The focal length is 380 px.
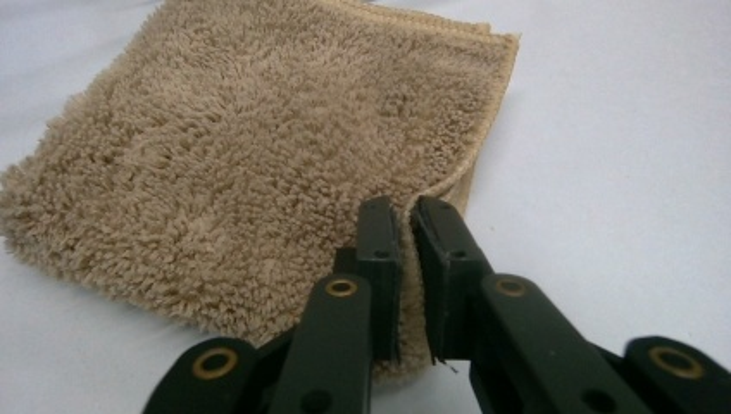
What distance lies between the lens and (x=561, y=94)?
0.523 ft

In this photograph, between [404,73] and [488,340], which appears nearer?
[488,340]

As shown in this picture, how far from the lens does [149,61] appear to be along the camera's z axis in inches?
5.01

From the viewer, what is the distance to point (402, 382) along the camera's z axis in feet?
0.305

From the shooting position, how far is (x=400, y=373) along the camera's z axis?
92 mm

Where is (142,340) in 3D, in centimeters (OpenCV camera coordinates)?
(-6.2, 3.7, 10.2)

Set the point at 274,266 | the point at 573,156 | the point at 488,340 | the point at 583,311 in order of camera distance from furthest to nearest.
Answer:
the point at 573,156, the point at 583,311, the point at 274,266, the point at 488,340

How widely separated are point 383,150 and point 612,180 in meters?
0.093

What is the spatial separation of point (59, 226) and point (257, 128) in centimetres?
5.7

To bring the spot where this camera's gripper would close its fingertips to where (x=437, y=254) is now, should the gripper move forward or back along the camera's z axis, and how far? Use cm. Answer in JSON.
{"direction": "back", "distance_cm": 3.6}

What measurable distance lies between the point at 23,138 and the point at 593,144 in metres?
0.211

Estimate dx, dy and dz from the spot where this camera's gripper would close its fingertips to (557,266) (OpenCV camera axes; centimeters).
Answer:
(5.4, 1.2, 1.0)

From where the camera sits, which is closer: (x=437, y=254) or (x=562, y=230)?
(x=437, y=254)

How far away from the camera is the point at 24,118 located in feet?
0.437

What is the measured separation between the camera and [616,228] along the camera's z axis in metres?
0.131

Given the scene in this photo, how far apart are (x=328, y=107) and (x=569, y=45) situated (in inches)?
5.09

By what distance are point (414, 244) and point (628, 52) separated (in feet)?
0.524

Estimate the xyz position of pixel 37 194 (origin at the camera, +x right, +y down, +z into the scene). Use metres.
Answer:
(-0.087, -0.004, 0.098)

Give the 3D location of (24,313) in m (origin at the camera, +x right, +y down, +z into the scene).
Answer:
(-0.095, 0.030, 0.104)

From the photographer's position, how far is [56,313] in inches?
4.11

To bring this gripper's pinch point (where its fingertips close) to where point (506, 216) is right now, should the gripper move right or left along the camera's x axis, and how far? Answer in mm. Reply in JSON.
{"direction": "right", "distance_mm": 39}

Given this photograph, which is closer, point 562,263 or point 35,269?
point 35,269

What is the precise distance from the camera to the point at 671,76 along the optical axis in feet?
0.557

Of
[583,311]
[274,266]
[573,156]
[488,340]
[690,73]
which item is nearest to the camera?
[488,340]

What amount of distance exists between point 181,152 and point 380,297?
0.071 metres

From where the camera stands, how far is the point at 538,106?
0.155 m

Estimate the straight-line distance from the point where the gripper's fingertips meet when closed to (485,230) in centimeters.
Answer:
3.4
